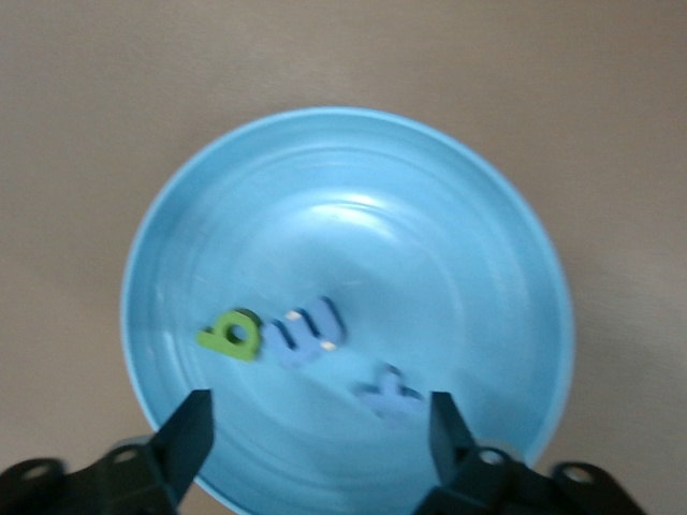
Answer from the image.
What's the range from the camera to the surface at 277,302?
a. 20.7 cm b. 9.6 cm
a.
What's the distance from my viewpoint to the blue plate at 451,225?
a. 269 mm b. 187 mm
b.
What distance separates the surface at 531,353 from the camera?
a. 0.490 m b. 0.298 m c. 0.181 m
c.
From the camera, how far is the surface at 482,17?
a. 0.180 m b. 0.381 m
a.
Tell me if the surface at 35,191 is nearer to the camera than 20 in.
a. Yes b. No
a.
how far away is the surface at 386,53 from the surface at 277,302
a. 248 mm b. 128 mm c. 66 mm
b.
